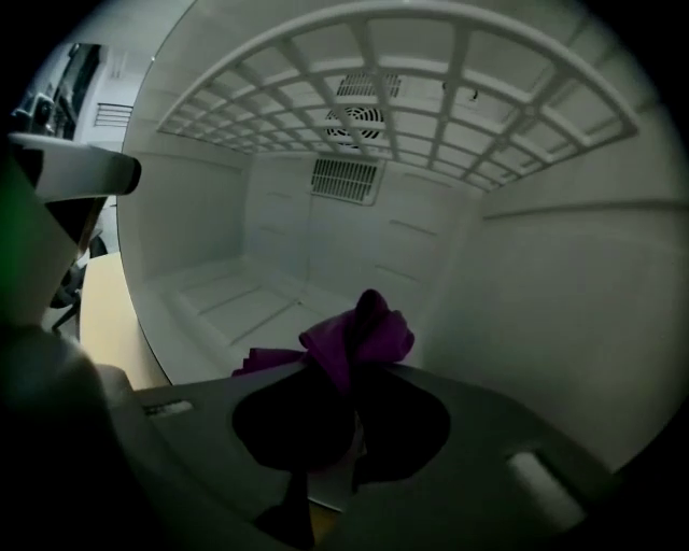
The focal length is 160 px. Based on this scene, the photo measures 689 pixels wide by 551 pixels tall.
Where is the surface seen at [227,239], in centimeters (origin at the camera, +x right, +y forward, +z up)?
(-20.8, 24.4, 6.4)

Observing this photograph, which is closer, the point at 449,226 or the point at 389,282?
the point at 449,226

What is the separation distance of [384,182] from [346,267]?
120mm

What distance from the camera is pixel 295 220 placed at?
0.761 feet

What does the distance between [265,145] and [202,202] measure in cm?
12.3

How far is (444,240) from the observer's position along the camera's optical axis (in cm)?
16.8

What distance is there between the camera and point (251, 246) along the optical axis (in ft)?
0.893

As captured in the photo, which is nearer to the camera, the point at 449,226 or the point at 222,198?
the point at 449,226

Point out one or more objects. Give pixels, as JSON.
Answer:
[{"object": "fridge", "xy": [538, 302]}, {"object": "wire shelf", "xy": [409, 76]}]

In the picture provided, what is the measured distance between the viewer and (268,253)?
263 millimetres

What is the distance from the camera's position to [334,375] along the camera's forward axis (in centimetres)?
8.1

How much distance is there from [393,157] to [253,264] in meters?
0.280

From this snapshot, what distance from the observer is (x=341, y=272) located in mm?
227

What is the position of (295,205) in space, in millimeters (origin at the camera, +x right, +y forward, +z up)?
(-76, 226, 106)

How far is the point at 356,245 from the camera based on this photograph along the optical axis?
21.0cm

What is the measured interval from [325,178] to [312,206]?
0.140 feet

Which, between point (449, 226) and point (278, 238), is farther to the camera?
point (278, 238)

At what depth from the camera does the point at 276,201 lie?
235 mm
